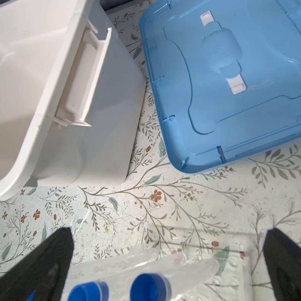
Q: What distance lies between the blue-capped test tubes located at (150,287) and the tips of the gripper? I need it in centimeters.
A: 2.5cm
